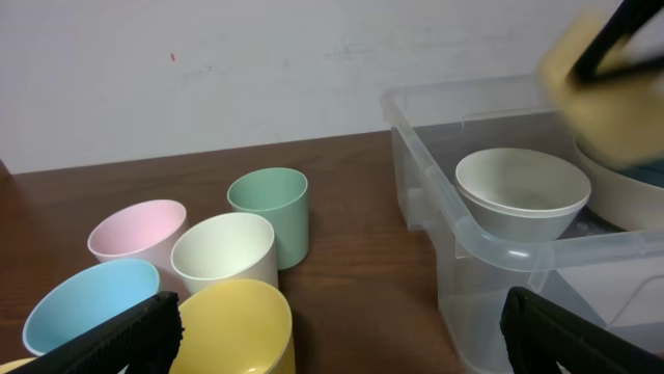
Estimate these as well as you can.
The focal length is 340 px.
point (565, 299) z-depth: 18.1 centimeters
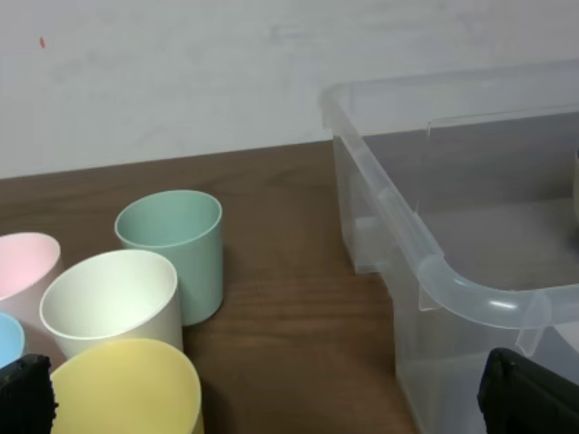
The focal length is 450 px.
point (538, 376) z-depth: 8.2 centimeters
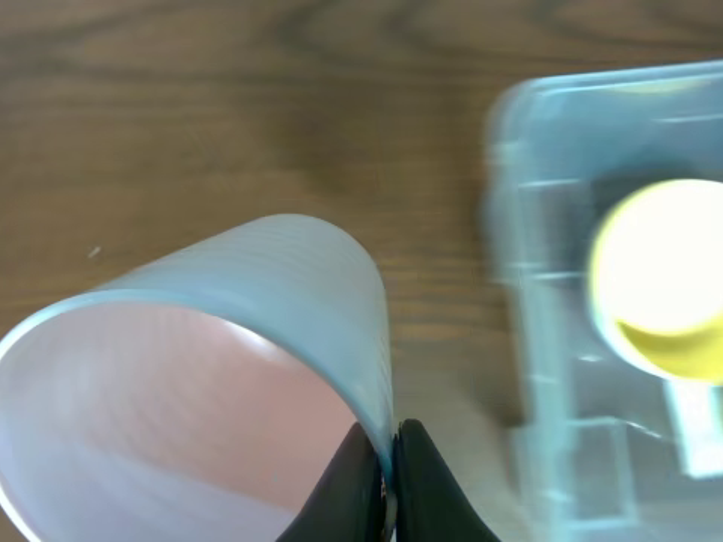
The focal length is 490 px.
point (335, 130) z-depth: 37.0 centimeters
